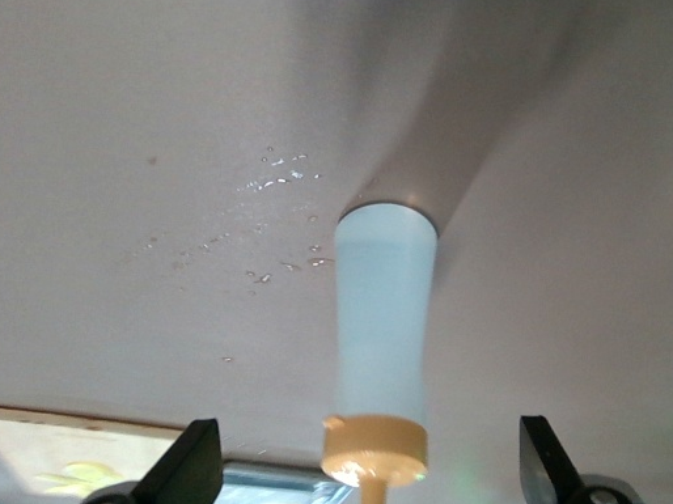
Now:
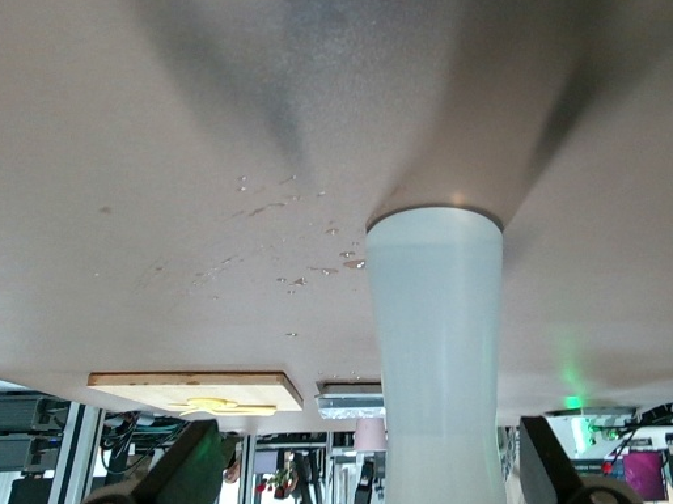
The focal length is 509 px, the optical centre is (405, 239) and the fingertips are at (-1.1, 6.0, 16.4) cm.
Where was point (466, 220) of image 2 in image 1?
[415, 220]
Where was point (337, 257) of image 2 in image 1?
[306, 250]
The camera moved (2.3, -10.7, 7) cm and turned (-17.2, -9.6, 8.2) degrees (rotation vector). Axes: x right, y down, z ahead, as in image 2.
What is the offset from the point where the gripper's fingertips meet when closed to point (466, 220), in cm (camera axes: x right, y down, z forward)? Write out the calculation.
Same point in image 1: (415, 220)
Lens distortion: small
Corrected for the turn = (415, 220) rotated by (17.2, 9.6, -8.2) degrees = (490, 51)
Disparity in y = 51 − 220 = -169 px
Pixels from centre = 51 − 239 = -188 px
Depth = (focal length × move down − pixels from centre × move ahead) ÷ disparity = (509 × (-10.7) − (-188) × 7) ÷ (-169) = (-5446.3 − (-1316)) ÷ (-169) = -4130.3 ÷ (-169) = 24.4 cm
Right of the camera = (x − centre x) × depth ÷ focal length = (466 − 405) × 24.4 ÷ 509 = 2.9 cm
Down from the camera = (y − centre y) × depth ÷ focal length = (220 − 239) × 24.4 ÷ 509 = -0.9 cm
From the fingertips = (right, down, depth) − fingertips = (2.9, -0.9, 24.4) − (-1.1, 6.0, 16.4) = (4.0, -6.9, 8.0) cm
If I closed now, would that point be between the fingertips? no
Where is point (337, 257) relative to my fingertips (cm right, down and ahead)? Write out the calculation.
Same point in image 1: (306, 250)
Lens distortion: small
Corrected for the turn = (306, 250) rotated by (17.2, 9.6, -8.2) degrees = (382, 103)
Disparity in y = 103 − 257 = -154 px
Pixels from centre = 103 − 239 = -136 px
Depth = (focal length × move down − pixels from centre × move ahead) ÷ disparity = (509 × (-10.7) − (-136) × 7) ÷ (-154) = (-5446.3 − (-952)) ÷ (-154) = -4494.3 ÷ (-154) = 29.2 cm
Right of the camera = (x − centre x) × depth ÷ focal length = (337 − 405) × 29.2 ÷ 509 = -3.9 cm
Down from the camera = (y − centre y) × depth ÷ focal length = (257 − 239) × 29.2 ÷ 509 = 1.0 cm
From the fingertips = (right, down, depth) − fingertips = (-3.9, 1.0, 29.2) − (-1.1, 6.0, 16.4) = (-2.8, -5.0, 12.8) cm
If I closed now, would that point be between the fingertips? no
